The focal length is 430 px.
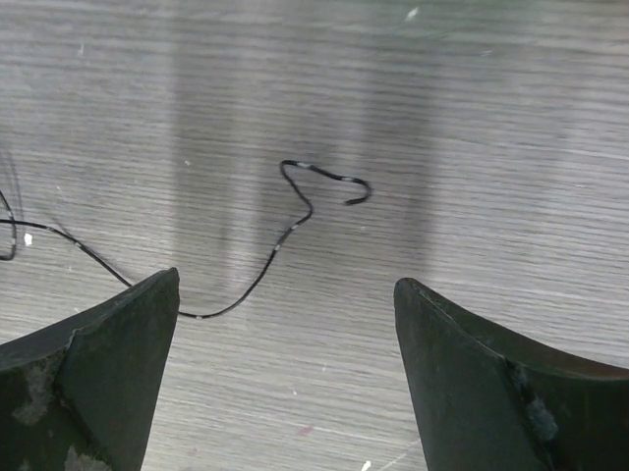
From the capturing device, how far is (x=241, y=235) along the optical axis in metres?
0.17

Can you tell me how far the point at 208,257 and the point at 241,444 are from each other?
0.331ft

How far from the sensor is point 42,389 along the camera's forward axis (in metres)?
0.07

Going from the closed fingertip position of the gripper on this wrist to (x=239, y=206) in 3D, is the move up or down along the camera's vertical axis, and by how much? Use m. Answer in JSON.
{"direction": "up", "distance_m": 0.028}

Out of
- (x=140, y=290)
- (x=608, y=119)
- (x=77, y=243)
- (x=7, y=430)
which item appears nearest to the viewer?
(x=7, y=430)

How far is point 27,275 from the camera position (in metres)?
0.18

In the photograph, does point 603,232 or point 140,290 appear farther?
point 603,232

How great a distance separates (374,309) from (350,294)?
0.01m

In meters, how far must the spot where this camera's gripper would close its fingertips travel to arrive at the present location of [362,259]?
0.04

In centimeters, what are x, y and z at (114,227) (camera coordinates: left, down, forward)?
(8.2, -0.3, 17.0)

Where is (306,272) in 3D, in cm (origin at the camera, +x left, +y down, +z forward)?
(0.4, 1.5, 17.0)

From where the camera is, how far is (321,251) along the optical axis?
0.546 ft

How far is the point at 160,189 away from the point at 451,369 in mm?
121

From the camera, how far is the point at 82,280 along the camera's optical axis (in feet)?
0.59

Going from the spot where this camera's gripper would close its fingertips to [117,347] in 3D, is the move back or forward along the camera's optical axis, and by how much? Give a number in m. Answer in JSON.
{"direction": "back", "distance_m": 0.052}

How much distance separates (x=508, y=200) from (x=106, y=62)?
15.1 cm

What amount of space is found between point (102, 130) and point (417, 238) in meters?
0.12

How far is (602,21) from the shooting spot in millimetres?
132

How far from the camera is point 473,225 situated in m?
0.16

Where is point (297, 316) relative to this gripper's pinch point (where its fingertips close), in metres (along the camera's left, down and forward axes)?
(-0.004, 0.017, 0.029)

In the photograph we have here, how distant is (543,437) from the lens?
64mm

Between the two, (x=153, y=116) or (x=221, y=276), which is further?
(x=221, y=276)

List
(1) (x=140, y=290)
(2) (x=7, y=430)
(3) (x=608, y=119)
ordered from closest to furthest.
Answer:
(2) (x=7, y=430)
(1) (x=140, y=290)
(3) (x=608, y=119)

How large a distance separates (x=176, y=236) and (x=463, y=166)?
0.367 feet

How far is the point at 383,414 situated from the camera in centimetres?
19.3

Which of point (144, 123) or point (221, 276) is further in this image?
point (221, 276)

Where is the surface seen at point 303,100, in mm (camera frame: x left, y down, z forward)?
(4, -47, 147)
